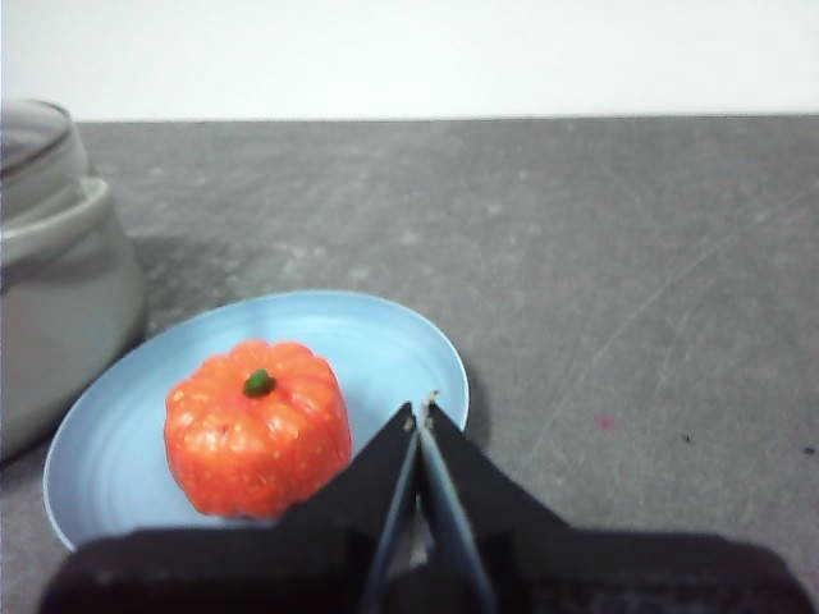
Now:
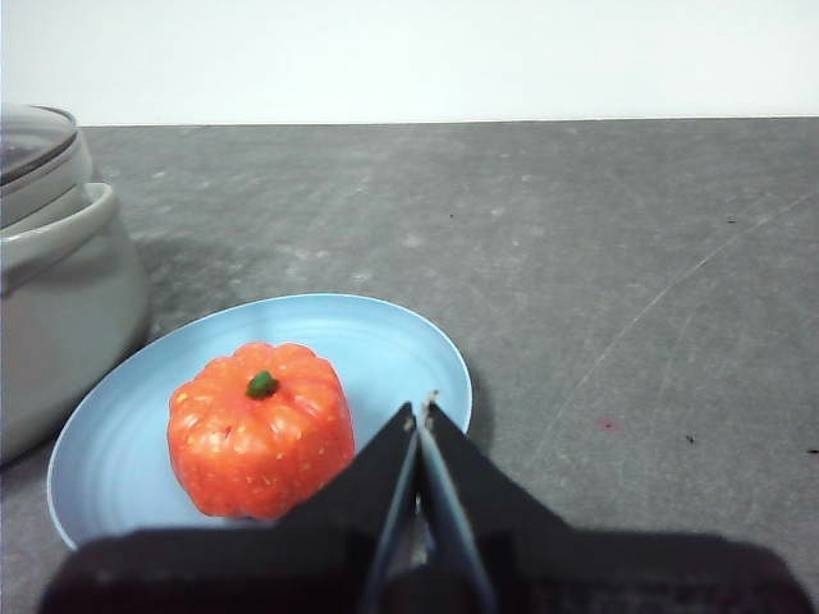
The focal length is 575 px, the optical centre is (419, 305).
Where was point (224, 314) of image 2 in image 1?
[221, 312]
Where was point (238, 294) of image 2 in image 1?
[235, 292]
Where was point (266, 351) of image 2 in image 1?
[263, 349]
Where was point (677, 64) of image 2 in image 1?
[675, 61]
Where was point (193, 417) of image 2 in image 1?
[190, 416]
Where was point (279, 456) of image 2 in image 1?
[276, 454]
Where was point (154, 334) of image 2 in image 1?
[150, 332]
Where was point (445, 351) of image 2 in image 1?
[443, 349]
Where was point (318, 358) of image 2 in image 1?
[314, 357]
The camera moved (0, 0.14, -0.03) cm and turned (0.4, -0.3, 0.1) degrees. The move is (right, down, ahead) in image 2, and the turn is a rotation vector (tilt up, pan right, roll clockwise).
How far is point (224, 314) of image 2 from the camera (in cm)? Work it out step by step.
In image 1: (221, 312)
Lens distortion: small
With the camera's turn undone = (221, 312) rotated by (-0.4, 0.3, -0.1) degrees = (224, 316)
Disparity in y = 316 - 314 = 2 px, too small to triangulate
Depth by eye: about 36.1 cm
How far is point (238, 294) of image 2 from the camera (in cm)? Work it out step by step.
In image 1: (235, 292)
Lens distortion: small
With the camera's turn undone = (235, 292) rotated by (-0.4, 0.3, -0.1) degrees = (238, 296)
Disparity in y = 296 - 294 = 2 px, too small to triangulate
Depth by eye: about 43.0 cm
